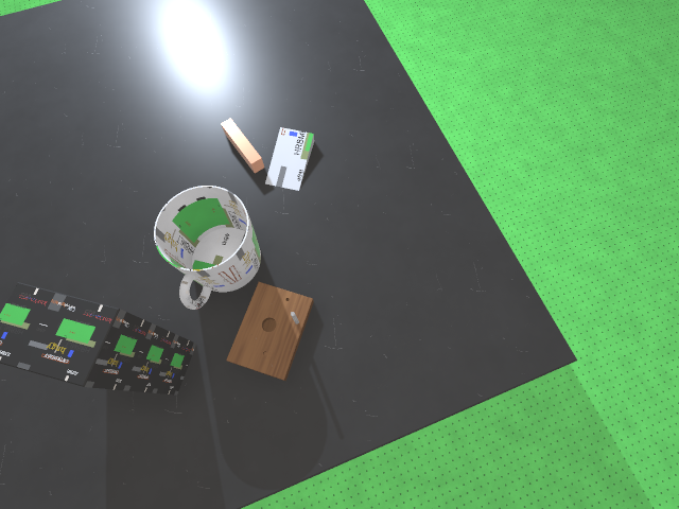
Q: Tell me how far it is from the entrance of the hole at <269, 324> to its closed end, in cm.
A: 0.9
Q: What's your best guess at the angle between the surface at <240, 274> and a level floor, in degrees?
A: 86
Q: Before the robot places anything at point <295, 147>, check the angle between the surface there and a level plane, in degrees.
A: 12
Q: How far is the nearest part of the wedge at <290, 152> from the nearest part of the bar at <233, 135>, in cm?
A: 0.8
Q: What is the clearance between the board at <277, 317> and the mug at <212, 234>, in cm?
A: 1.3
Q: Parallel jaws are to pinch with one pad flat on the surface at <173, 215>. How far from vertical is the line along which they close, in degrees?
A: 88
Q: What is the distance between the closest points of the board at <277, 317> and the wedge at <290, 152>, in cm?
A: 14.0
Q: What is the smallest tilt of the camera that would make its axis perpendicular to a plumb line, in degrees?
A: 69
